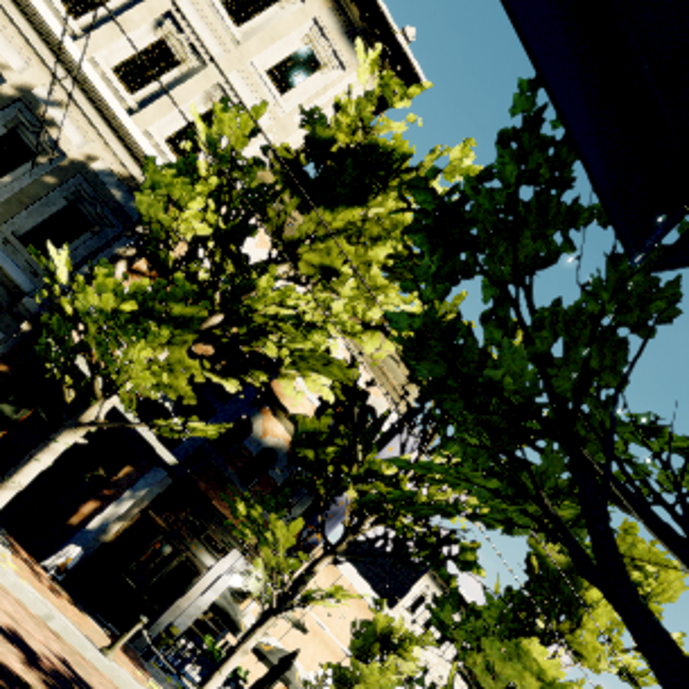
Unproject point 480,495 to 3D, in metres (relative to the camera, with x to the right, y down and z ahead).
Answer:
(0.70, 0.78, 3.54)

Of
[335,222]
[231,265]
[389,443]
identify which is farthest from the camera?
[389,443]

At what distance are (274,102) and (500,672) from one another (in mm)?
14158

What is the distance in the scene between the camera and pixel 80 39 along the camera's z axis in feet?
53.9

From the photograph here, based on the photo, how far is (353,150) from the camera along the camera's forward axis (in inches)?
512

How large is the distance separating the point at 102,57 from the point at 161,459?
27.5 feet

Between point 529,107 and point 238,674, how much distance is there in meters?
26.1

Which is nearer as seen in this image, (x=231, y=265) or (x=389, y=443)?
(x=231, y=265)

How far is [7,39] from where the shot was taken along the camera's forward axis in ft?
52.2

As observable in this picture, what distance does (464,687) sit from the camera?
4293 centimetres

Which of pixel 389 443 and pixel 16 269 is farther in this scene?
pixel 389 443

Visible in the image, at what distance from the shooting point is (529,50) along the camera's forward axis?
1853 mm

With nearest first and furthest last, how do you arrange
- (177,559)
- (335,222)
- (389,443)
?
(335,222), (177,559), (389,443)

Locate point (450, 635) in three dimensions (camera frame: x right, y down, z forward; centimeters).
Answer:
(247, 676, 1561)

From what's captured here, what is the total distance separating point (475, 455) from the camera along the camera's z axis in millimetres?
3632

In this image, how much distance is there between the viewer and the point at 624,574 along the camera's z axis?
214 cm

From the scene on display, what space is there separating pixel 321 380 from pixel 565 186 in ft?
38.7

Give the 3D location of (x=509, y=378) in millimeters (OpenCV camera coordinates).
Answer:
(601, 136, 2572)

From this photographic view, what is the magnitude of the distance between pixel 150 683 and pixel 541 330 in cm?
1282

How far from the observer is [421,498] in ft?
45.1

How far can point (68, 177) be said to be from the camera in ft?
52.7

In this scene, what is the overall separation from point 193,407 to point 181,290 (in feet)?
18.2
